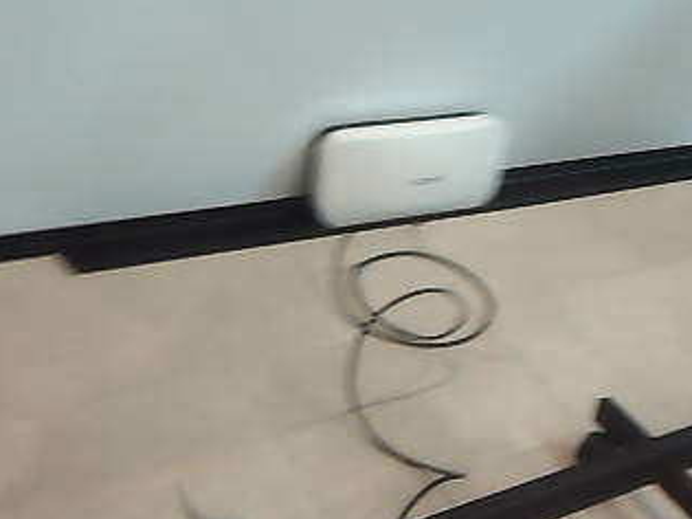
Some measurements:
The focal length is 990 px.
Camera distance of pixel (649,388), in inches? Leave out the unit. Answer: 63.9
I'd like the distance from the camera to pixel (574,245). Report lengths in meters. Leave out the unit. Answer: 1.982
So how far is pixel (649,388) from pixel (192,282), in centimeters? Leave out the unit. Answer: 77.3
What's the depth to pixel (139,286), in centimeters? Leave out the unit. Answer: 167.5
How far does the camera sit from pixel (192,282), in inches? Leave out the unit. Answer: 67.2
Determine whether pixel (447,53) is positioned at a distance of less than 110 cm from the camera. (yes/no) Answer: yes
